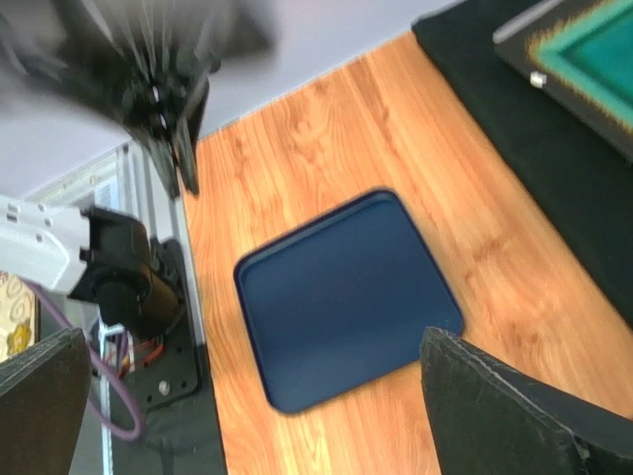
is the spot at 372,411 closer than 34 centimeters to the camera
Reply YES or NO.
NO.
is the spot at 355,98 closer than 130 centimeters to the camera
Reply YES or NO.
YES.
is the spot at 444,162 closer than 37 centimeters to the camera
Reply YES or NO.
NO.
is the spot at 354,39 closer than 30 centimeters to the camera
Reply YES or NO.
NO.
is the spot at 374,196 closer than 30 centimeters to the camera
Reply YES or NO.
NO.
is the spot at 366,278 closer than 30 centimeters to the camera
Reply YES or NO.
NO.
Give me the range from the camera to the spot at 206,296. Answer in cm.
62.3
